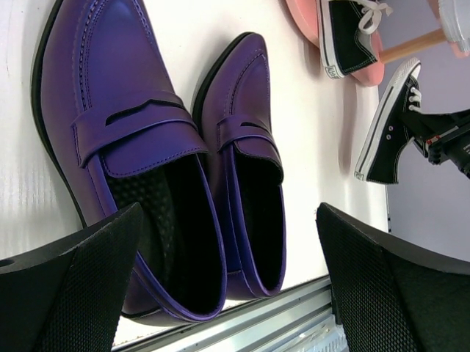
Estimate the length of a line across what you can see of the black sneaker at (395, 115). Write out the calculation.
Actual size ≈ 23.1 cm
Opposite edges: (374, 181), (415, 58)
Apparent size = √((415 - 374)² + (181 - 58)²) = 130 px
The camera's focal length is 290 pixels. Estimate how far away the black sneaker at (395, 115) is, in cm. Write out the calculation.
Distance = focal length × actual size / apparent size = 290 × 23.1 / 130 = 51.5 cm
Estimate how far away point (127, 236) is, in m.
0.129
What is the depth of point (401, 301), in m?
0.079
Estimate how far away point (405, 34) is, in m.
0.792
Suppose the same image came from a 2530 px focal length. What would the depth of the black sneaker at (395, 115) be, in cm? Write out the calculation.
Distance = focal length × actual size / apparent size = 2530 × 23.1 / 130 = 449.6 cm
